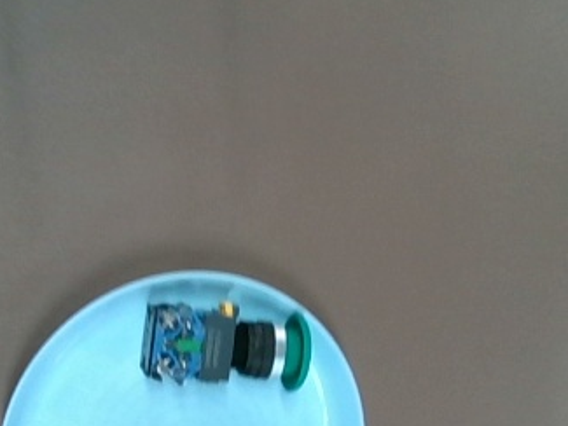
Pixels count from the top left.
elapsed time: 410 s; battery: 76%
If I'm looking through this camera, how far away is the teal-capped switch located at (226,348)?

31.0 cm

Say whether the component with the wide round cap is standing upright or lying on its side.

Lying on its side

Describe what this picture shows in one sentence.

A push-button switch with a green cap lies on a light blue plate, which sits on a plain brownish-grey surface.

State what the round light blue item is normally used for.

It is normally used for serving or holding food.

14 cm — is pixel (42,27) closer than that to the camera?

no

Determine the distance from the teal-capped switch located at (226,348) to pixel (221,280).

3.3 cm

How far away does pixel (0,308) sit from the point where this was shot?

30.2 cm

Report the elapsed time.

410 s

